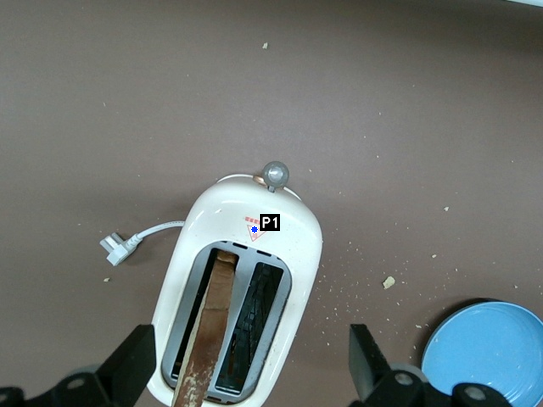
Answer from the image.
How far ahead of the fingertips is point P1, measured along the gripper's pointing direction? Approx. 4.6 in.
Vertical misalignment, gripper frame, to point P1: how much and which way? Up: 1.3 in.
